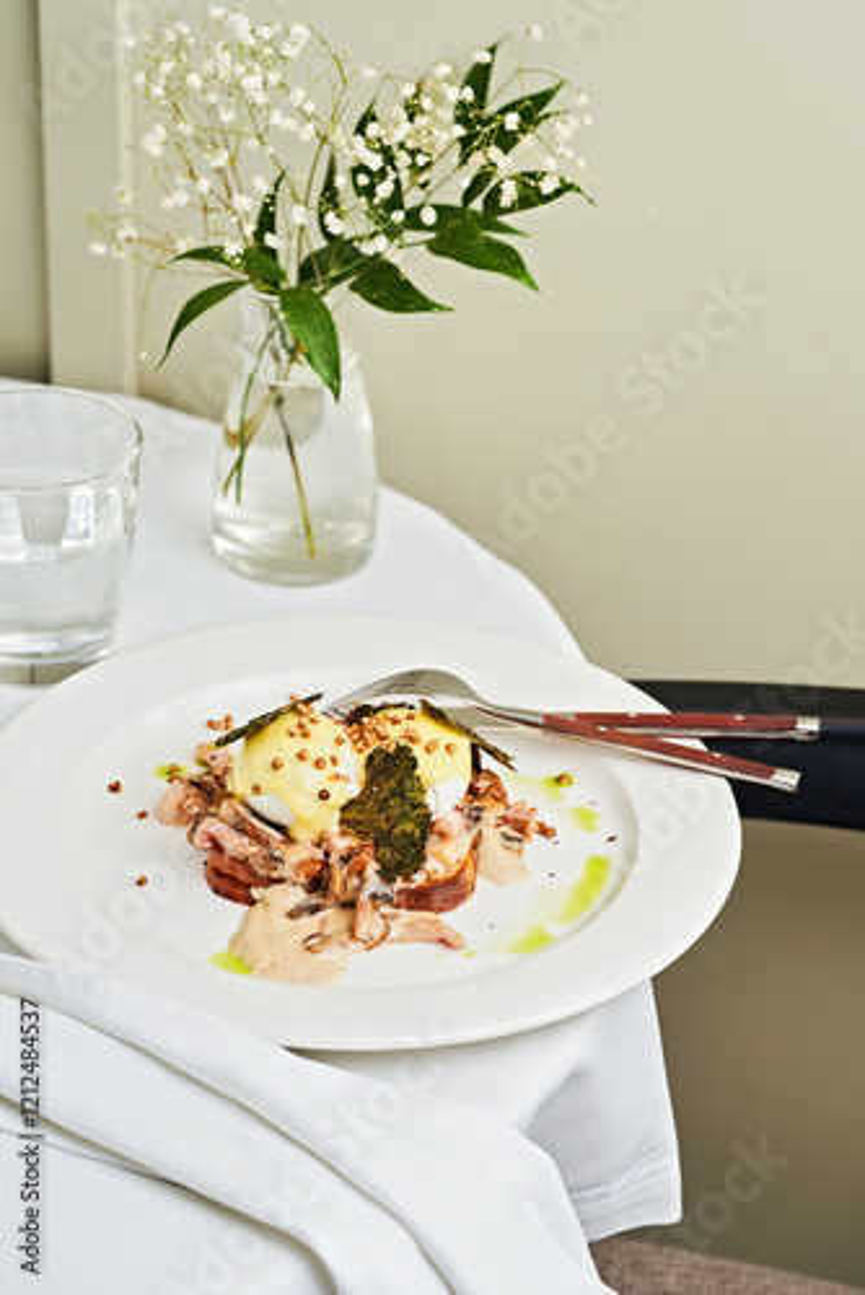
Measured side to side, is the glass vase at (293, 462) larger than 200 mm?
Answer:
nope
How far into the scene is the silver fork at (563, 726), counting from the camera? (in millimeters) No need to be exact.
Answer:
1037
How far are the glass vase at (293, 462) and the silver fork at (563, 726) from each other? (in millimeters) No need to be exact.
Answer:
189
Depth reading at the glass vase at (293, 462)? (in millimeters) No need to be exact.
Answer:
1137
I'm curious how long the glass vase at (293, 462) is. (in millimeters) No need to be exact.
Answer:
128
